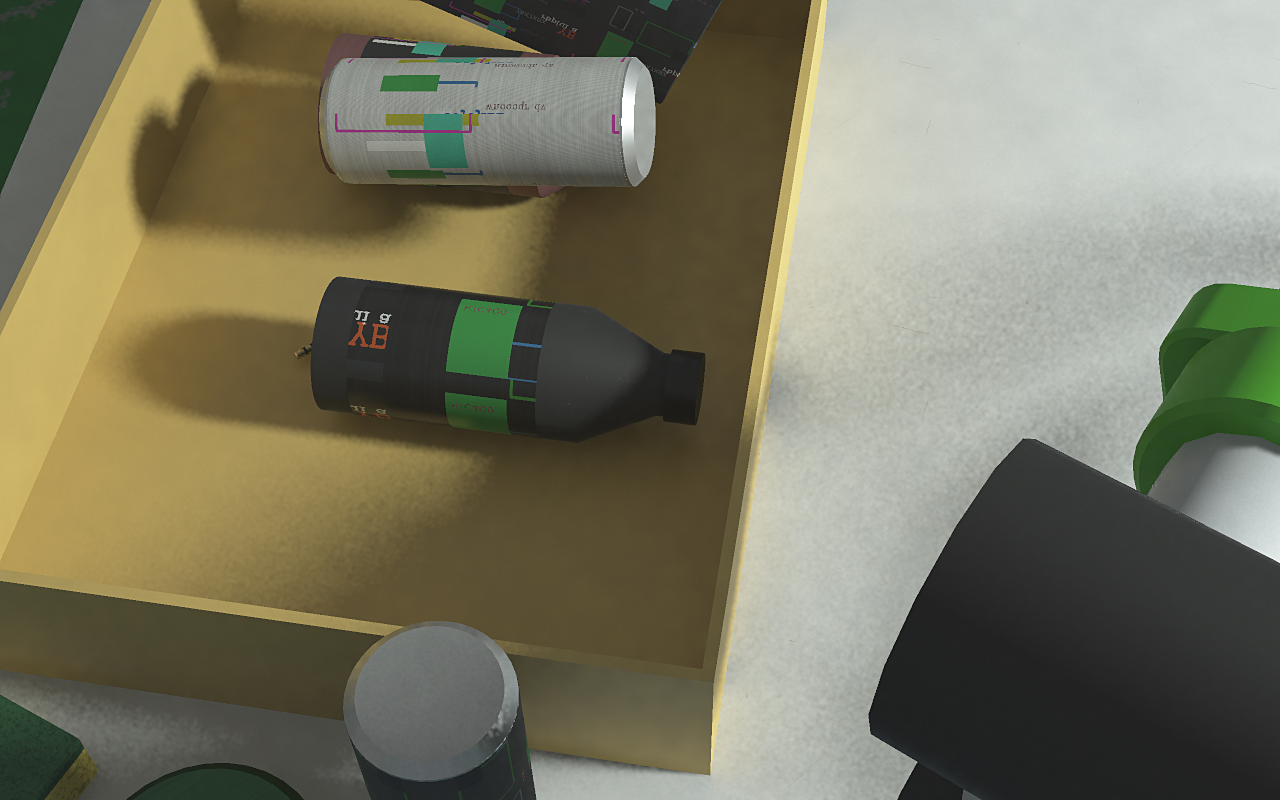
depth from camera for the bottle near (492,363)
A rough figure will do.
Answer:
approximately 70 cm
Guess how far the spot at pixel (715,223) is from the lens. A rough figure will do.
Answer:
approximately 81 cm
Distance of the can near (489,121) from camera < 34 cm?
Answer:
no
Please compare the spot at pixel (217,502) and the spot at pixel (453,16) and say which is nearer to the camera.
Answer:
the spot at pixel (217,502)
